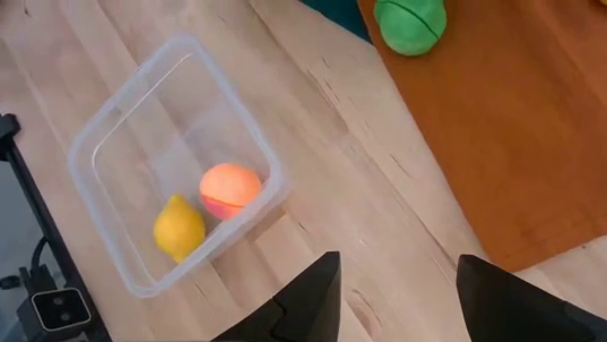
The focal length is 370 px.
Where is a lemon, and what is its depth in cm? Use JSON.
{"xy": [179, 228], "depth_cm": 32.4}
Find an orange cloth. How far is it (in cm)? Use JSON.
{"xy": [563, 90], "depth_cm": 26.9}
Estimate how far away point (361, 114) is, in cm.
32.1
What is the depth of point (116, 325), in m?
0.383
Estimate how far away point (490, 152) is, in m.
0.284
